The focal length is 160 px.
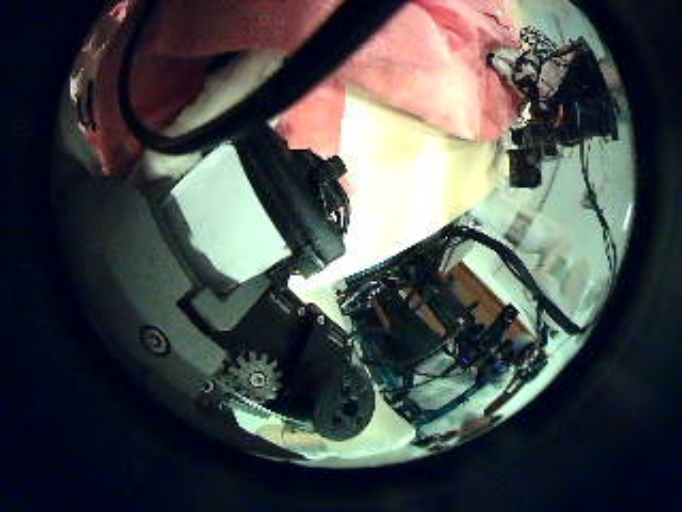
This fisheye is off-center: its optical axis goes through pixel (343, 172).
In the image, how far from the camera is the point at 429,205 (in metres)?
0.19

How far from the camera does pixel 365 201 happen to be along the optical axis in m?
0.14

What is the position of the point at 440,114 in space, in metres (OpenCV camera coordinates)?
(0.092, -0.056, 0.134)

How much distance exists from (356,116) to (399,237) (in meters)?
0.16

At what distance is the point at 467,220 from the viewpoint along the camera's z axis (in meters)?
0.35

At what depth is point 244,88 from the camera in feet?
0.25

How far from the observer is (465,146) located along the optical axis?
169 mm

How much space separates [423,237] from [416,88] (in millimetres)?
204

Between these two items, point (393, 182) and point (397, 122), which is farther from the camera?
point (393, 182)

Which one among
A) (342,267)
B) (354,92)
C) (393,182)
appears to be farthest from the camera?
(342,267)

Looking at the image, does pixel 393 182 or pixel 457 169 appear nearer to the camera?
pixel 393 182

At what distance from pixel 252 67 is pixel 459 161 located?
0.743ft

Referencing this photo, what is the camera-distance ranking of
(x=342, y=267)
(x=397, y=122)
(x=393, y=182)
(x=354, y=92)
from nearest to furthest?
(x=354, y=92) → (x=397, y=122) → (x=393, y=182) → (x=342, y=267)

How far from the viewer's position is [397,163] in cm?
13.8

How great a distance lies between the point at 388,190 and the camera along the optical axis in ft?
0.49

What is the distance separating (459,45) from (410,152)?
12.6 centimetres

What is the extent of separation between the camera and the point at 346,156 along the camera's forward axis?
118 mm

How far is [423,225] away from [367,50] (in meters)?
0.21

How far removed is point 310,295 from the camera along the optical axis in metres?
0.18

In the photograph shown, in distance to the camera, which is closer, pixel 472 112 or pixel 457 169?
pixel 472 112

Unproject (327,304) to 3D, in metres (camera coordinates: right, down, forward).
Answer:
(-0.023, 0.181, 0.183)

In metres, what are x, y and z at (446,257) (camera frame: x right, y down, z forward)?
(0.738, 0.603, 0.945)

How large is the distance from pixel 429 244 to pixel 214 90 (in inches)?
17.42
